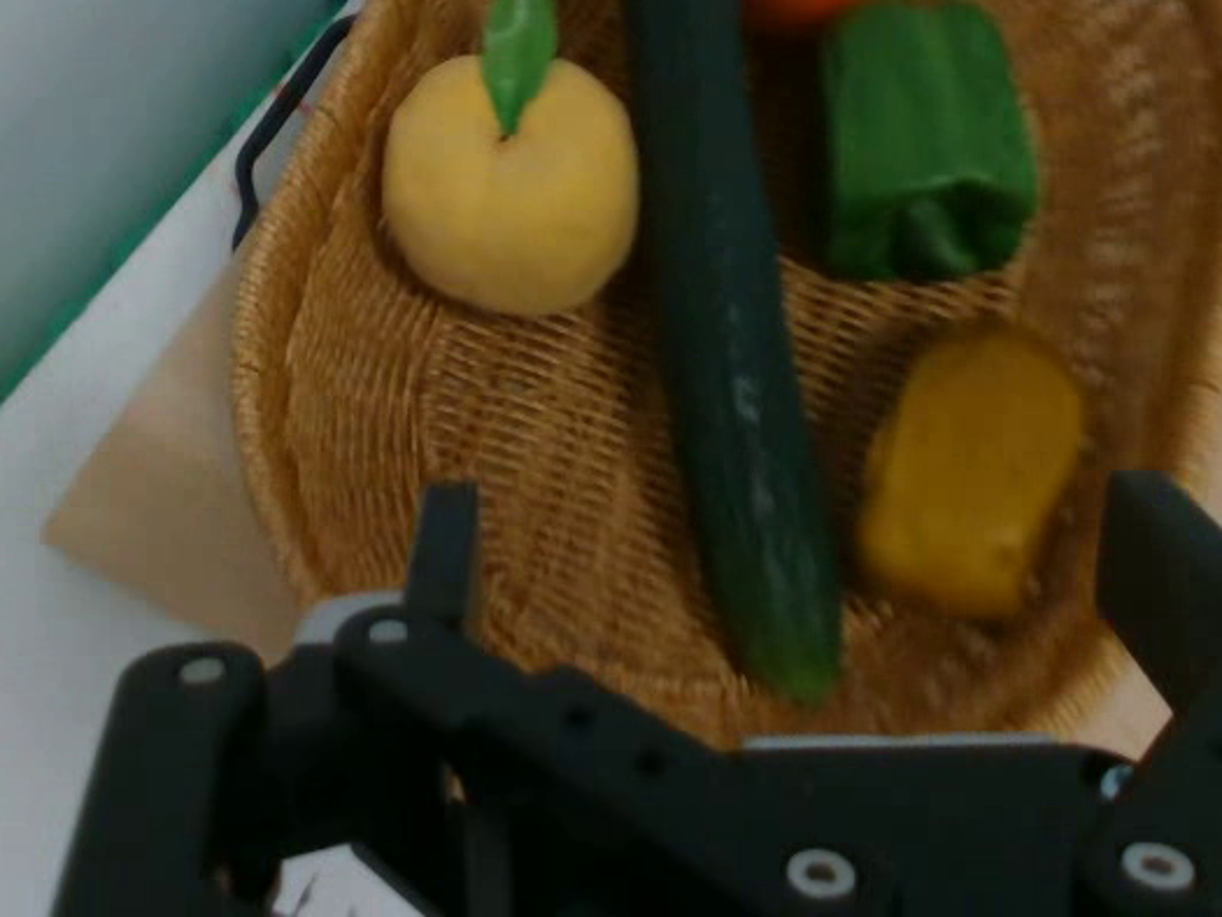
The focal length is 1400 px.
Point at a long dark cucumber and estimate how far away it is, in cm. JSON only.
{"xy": [718, 310], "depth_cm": 39.9}
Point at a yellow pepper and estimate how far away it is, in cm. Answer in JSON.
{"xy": [969, 473], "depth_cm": 38.7}
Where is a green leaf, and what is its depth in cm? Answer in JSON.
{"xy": [520, 38], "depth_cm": 41.7}
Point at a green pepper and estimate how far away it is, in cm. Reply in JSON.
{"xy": [927, 140], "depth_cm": 41.6}
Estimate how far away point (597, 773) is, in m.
0.108
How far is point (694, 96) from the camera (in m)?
0.412
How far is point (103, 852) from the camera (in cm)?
10.4
